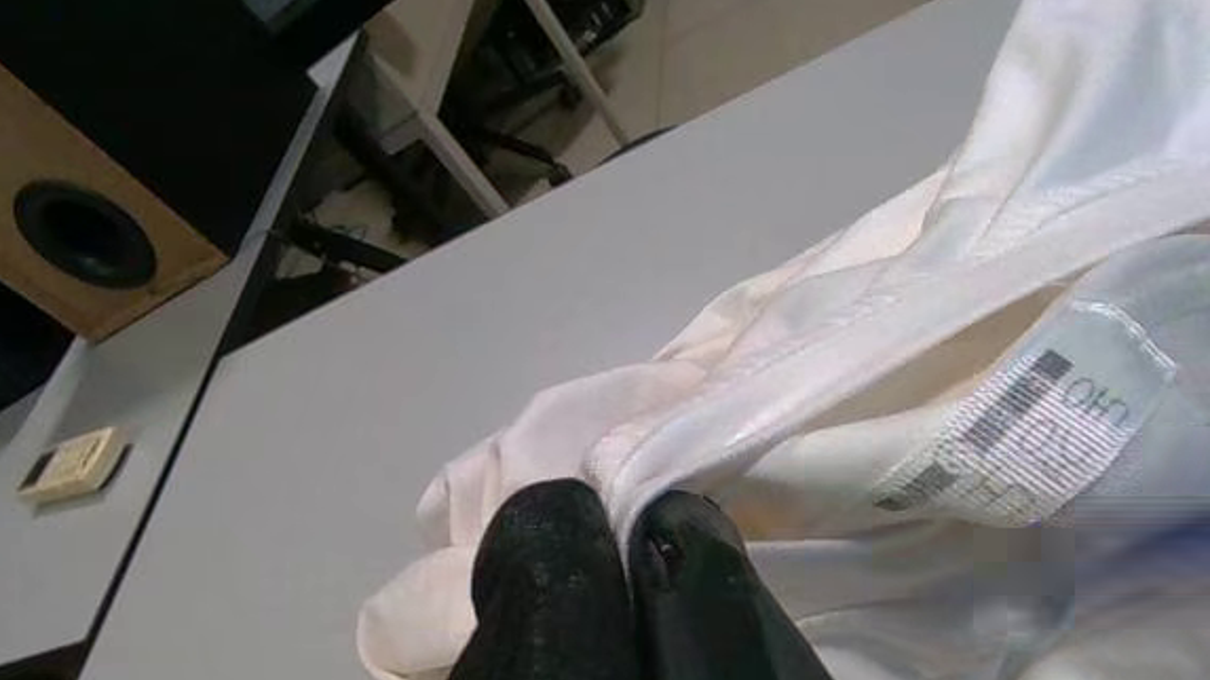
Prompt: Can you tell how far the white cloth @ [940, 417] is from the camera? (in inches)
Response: Approximately 3.5 inches.

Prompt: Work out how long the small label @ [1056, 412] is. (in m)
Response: Approximately 0.029 metres.

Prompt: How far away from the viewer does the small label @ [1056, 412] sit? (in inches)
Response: Approximately 3.6 inches.

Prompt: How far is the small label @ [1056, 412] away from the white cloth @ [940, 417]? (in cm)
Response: Approximately 1.3 centimetres.

